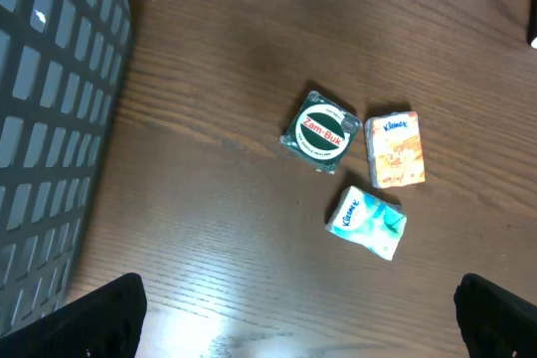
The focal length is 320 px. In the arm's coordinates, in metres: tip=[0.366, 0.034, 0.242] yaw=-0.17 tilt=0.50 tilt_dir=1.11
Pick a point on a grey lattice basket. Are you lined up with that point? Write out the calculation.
Grey lattice basket: pixel (55, 43)
Spot straight below the gripper: (260, 215)
Offset right in the image ≈ -0.120 m
Offset up in the image ≈ 0.110 m
Image right, in the arm's axes = (cos(yaw), sin(yaw)) = (cos(-0.17), sin(-0.17)) = (0.986, -0.169)
Image up, in the arm's axes = (-sin(yaw), cos(yaw)) = (0.169, 0.986)
Move = offset right × image right + offset up × image up = -0.120 × (0.986, -0.169) + 0.110 × (0.169, 0.986) = (-0.100, 0.129) m
New position = tip + move = (0.366, 0.034) + (-0.100, 0.129) = (0.266, 0.163) m
Length of the move = √((-0.100)² + 0.129²) = 0.163 m
Lined up (within 0.02 m)? 0.163 ≥ 0.02, so no
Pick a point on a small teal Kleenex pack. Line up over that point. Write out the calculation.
Small teal Kleenex pack: pixel (367, 222)
Spot straight below the gripper: (260, 215)
Offset right in the image ≈ 0.104 m
Offset up in the image ≈ -0.004 m
Image right, in the arm's axes = (cos(yaw), sin(yaw)) = (cos(-0.17), sin(-0.17)) = (0.986, -0.169)
Image up, in the arm's axes = (-sin(yaw), cos(yaw)) = (0.169, 0.986)
Move = offset right × image right + offset up × image up = 0.104 × (0.986, -0.169) + (-0.004) × (0.169, 0.986) = (0.102, -0.022) m
New position = tip + move = (0.366, 0.034) + (0.102, -0.022) = (0.468, 0.012) m
Length of the move = √(0.102² + (-0.022)²) = 0.104 m
Already lined up (within 0.02 m)? 0.104 ≥ 0.02, so no
